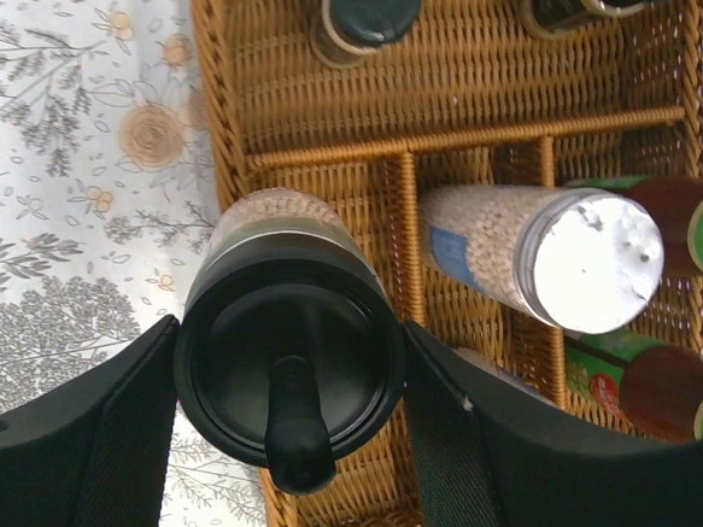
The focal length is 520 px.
What's the camera depth reading for the point at <113, 417> in centimeters?
~8.3 cm
What distance separates the point at <470, 28> from the camera in centimeters?
~34.1 cm
Depth of the point at <358, 369> from the viewer in centimeters?
~13.4 cm
